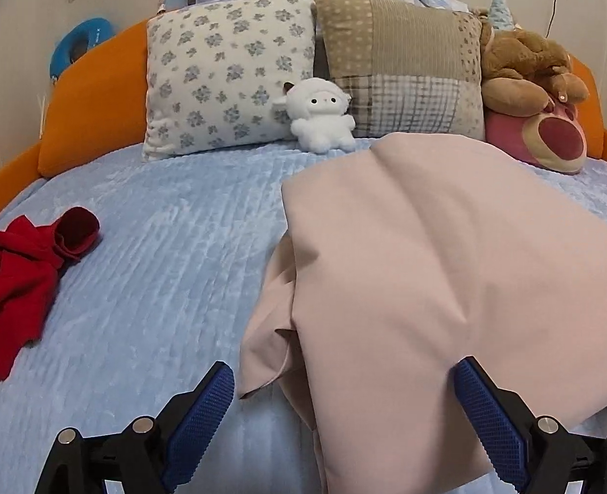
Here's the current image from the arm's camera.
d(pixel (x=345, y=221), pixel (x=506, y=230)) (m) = 0.084
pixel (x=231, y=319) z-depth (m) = 0.231
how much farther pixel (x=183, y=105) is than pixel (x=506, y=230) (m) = 0.401
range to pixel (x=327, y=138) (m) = 0.523
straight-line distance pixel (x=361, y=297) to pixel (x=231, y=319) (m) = 0.147
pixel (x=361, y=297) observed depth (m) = 0.114
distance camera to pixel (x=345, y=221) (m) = 0.154
